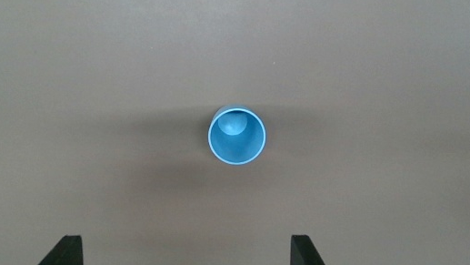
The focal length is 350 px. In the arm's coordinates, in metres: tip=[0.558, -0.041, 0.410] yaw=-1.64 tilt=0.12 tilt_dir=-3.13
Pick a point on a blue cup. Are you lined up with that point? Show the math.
Blue cup: pixel (236, 137)
Where the gripper would land: (201, 95)
Gap right in the picture ≈ 0.057 m
Gap up in the picture ≈ -0.066 m
Picture right, in the arm's axes = (cos(yaw), sin(yaw)) = (cos(-1.64), sin(-1.64)) = (-0.069, -0.998)
Picture up, in the arm's axes = (-sin(yaw), cos(yaw)) = (0.998, -0.069)
Move = gap right × picture right + gap up × picture up = 0.057 × (-0.069, -0.998) + (-0.066) × (0.998, -0.069) = (-0.070, -0.052) m
New position = tip + move = (0.558, -0.041) + (-0.070, -0.052) = (0.488, -0.093) m
Length of the move = √((-0.070)² + (-0.052)²) = 0.087 m
Lined up (within 0.02 m)? 0.087 ≥ 0.02, so no
